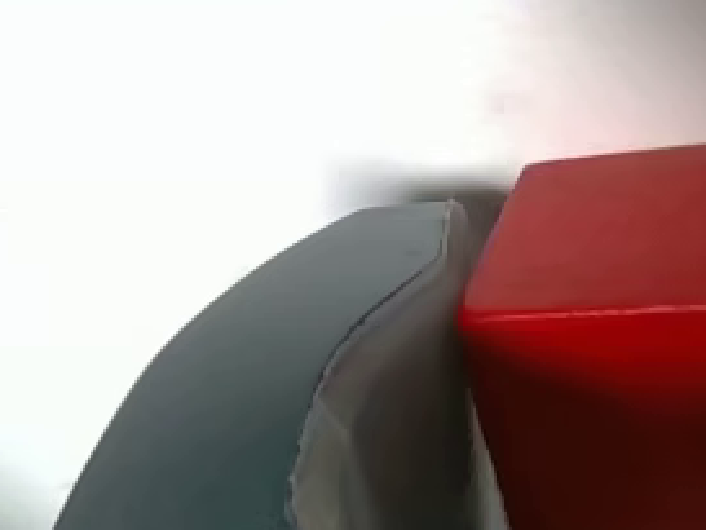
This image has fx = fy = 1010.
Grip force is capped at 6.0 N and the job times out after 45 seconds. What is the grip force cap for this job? 6.0 N
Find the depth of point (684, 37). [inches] about 4.8 inches
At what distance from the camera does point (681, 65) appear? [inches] about 4.9 inches
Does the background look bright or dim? Bright
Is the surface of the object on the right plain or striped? Plain
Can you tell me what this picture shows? A close-up of a grey, curved gripper finger next to a glossy red block against a white background.
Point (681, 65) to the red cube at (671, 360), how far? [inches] about 1.7 inches
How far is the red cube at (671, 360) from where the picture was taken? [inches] about 3.9 inches
